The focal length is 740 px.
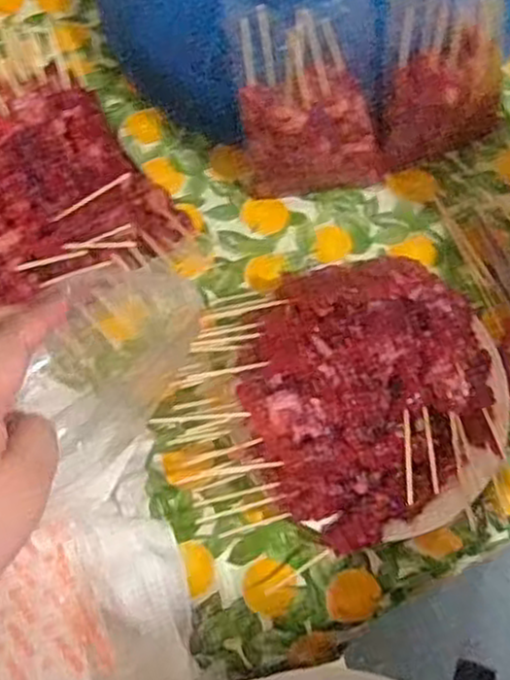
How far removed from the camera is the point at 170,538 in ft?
2.189

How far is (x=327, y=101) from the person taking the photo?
673 millimetres

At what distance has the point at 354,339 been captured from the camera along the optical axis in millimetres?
652

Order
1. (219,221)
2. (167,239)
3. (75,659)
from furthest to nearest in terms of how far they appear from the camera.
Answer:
1. (219,221)
2. (167,239)
3. (75,659)

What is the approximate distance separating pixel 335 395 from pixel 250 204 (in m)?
0.241

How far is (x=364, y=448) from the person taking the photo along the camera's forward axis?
63.8cm

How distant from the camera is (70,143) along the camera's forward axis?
682mm

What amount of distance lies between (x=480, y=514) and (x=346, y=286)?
0.741 ft

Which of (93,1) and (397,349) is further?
(93,1)

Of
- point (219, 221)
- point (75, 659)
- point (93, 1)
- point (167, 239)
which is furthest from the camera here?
point (93, 1)

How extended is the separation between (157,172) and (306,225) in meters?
0.172

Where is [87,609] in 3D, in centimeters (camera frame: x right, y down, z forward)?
(-13.1, 20.7, 61.3)

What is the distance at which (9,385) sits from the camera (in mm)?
337

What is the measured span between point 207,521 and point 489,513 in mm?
245

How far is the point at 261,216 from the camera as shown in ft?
2.520

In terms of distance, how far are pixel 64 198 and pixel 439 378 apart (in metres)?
0.366

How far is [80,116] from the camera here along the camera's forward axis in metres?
0.694

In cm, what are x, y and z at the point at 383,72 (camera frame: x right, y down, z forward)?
(11.8, -24.5, 65.6)

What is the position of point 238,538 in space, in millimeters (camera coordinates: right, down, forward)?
(-15, 172, 688)

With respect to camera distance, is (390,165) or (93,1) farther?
(93,1)

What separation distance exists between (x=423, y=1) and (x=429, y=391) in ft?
1.099

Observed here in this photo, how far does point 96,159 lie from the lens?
68.9 centimetres

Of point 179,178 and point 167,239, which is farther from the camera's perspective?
point 179,178
